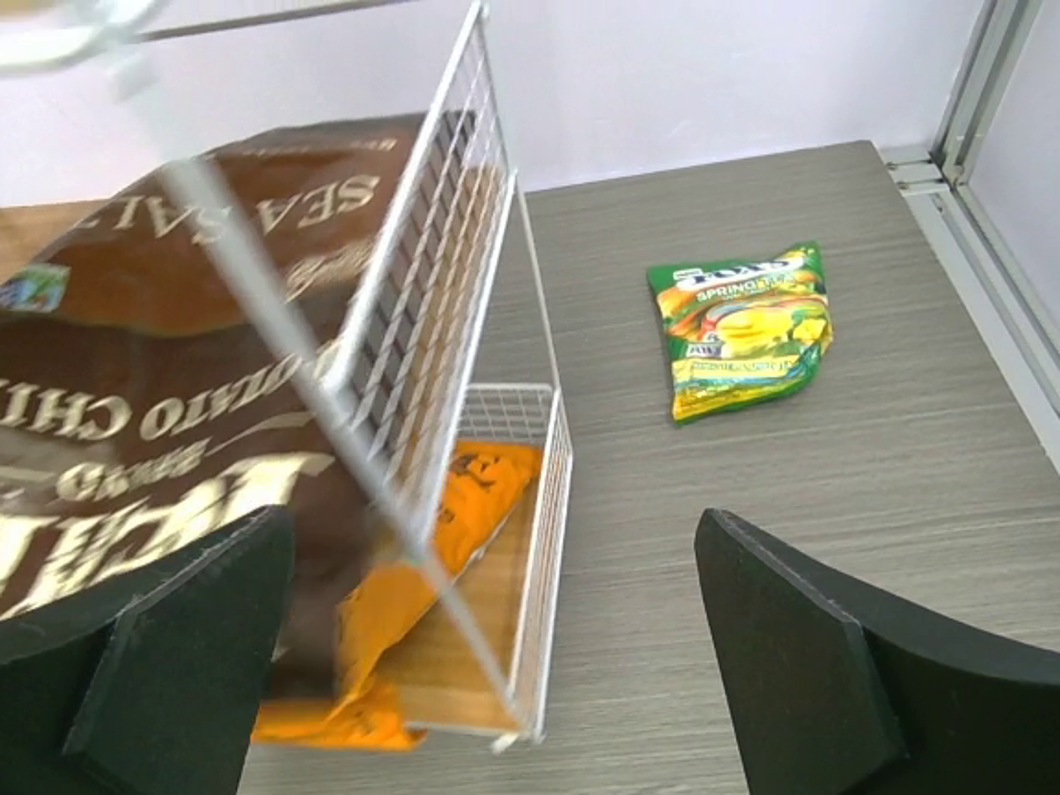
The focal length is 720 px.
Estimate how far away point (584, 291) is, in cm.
61.7
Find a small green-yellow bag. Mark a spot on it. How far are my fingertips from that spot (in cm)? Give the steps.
Where the fingertips would meet: pixel (489, 528), depth ≈ 14.9 cm
Small green-yellow bag: pixel (740, 332), depth ≈ 51.9 cm
Forward = object depth - fingertip depth = 51.9 - 14.9 = 37.0 cm
Right of the fingertips ≈ 17.4 cm
Down from the fingertips ≈ -9.6 cm
Distance = √(forward² + right² + down²) = √(37.0² + 17.4² + (-9.6)²) = 42.0 cm
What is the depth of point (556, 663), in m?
0.44
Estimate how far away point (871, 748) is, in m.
0.08
